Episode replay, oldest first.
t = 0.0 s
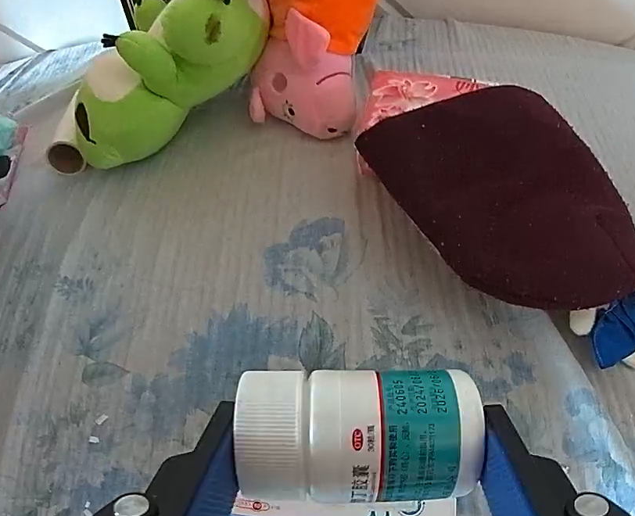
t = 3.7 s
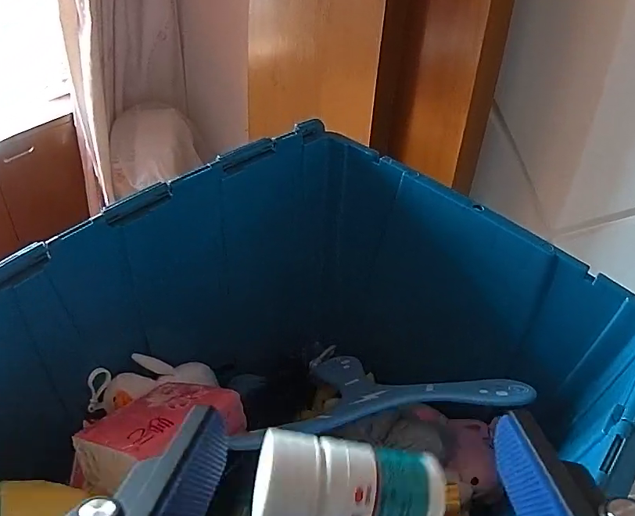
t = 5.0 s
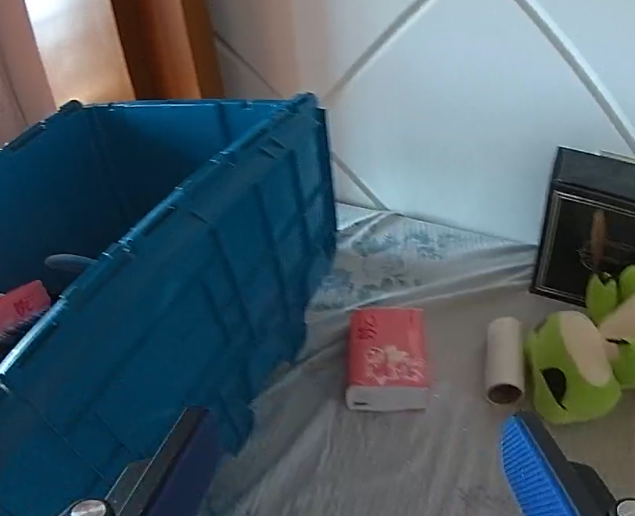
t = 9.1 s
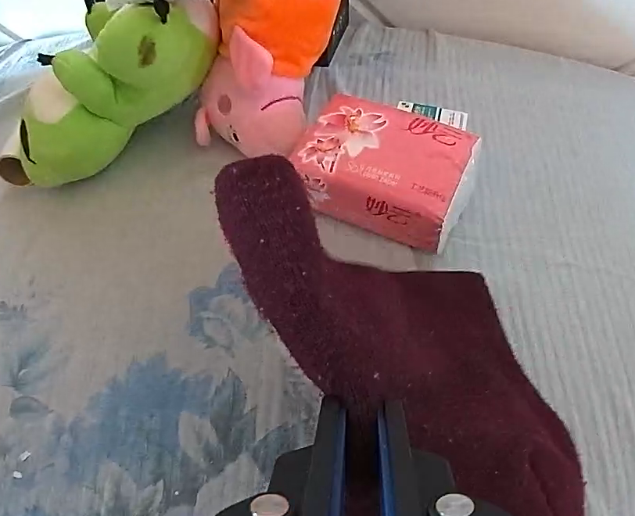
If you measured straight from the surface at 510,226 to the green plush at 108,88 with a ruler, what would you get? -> 32.4 cm
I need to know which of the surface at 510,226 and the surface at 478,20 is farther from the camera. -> The surface at 478,20
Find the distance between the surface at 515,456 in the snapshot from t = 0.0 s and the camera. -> 8.7 cm
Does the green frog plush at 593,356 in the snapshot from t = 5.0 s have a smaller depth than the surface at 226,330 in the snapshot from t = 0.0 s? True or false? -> False
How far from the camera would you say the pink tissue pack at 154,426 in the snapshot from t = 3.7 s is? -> 32.0 cm
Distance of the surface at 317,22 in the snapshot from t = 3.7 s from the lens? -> 64.1 cm
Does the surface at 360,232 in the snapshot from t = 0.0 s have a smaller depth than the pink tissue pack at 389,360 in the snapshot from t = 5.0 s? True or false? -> True
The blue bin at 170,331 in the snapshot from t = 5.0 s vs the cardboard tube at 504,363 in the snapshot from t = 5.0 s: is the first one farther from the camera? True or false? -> False
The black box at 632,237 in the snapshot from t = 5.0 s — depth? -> 49.1 cm
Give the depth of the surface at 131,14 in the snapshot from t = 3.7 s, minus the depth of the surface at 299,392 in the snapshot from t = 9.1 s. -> 85.4 cm
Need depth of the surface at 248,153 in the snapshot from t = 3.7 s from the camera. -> 45.0 cm
